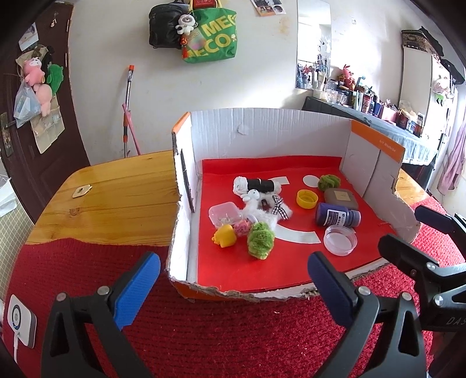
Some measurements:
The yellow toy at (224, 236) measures 2.1 cm across.
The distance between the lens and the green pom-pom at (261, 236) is 15.7 cm.
